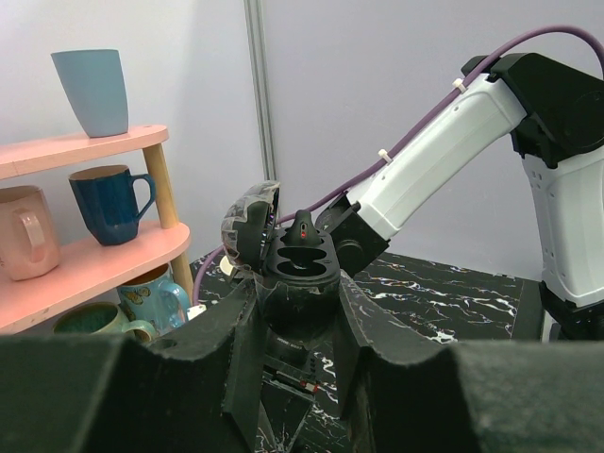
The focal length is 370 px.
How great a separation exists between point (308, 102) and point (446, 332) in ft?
2.108

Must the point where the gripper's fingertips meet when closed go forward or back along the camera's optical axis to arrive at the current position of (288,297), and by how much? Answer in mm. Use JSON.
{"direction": "back", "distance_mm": 38}

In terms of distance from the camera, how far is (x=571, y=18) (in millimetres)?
613

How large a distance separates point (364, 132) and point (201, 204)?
0.438 metres

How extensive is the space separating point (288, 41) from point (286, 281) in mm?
938

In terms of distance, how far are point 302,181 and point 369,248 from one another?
69.2cm

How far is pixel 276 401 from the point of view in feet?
1.306

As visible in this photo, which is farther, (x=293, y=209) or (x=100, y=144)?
(x=293, y=209)

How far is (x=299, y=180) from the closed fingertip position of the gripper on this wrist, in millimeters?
920

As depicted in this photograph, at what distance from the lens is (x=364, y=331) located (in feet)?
0.271

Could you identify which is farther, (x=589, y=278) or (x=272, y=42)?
(x=272, y=42)

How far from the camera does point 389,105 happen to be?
0.833m

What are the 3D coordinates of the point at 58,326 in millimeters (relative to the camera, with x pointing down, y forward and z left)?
(137, 520, 351)

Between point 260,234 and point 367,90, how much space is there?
32.41 inches

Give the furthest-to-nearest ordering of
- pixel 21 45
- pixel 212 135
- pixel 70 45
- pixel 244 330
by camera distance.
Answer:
pixel 212 135 → pixel 70 45 → pixel 21 45 → pixel 244 330

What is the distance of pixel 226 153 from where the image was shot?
3.126 feet

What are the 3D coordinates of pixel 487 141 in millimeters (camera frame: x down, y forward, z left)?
(-85, 348, -175)

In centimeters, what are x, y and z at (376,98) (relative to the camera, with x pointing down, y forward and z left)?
(-30.3, 84.5, -16.7)

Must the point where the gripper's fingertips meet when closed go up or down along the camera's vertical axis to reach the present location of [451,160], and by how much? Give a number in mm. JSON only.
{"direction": "up", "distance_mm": 87}

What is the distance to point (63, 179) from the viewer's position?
632 millimetres

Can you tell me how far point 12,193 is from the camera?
46.0cm

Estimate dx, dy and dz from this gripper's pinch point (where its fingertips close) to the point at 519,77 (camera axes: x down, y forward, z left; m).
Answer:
(-0.149, 0.160, -0.186)

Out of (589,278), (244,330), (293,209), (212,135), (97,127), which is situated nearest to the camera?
(244,330)

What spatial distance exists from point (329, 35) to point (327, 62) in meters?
0.059

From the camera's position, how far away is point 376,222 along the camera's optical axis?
371 mm

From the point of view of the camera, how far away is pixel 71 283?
0.469 metres

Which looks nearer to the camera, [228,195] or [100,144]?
[100,144]
